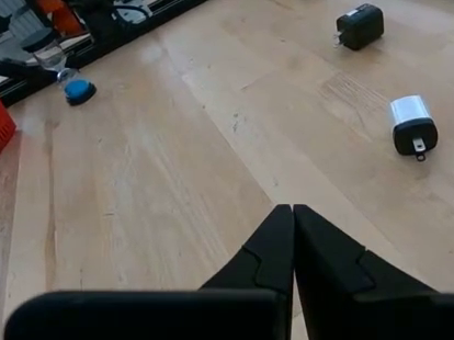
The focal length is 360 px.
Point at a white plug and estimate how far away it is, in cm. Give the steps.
Pixel: (413, 126)
Edges: (393, 130), (435, 126)
Size in pixels = sqrt((435 - 393)**2 + (130 - 126)**2) = 42 px
Physical size ~ 2.8 cm
Depth = focal length * physical size / size in pixels = 360 * 2.8 / 42 = 24.0 cm
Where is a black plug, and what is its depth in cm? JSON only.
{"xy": [361, 26], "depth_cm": 36.7}
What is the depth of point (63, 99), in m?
0.548
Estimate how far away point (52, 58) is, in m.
0.483
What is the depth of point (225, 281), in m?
0.061
